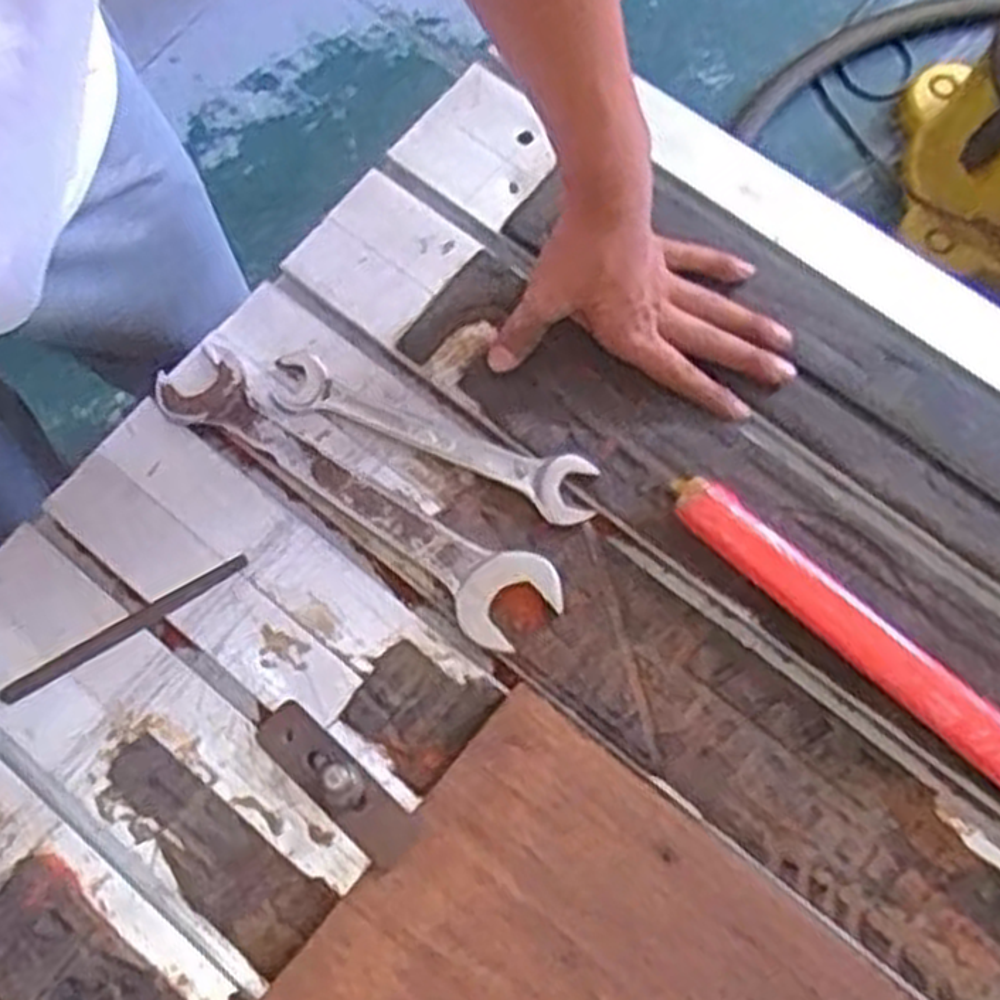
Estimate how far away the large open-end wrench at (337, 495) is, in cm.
61.9
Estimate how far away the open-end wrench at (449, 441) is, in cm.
62.9
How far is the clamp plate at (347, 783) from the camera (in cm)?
56.9
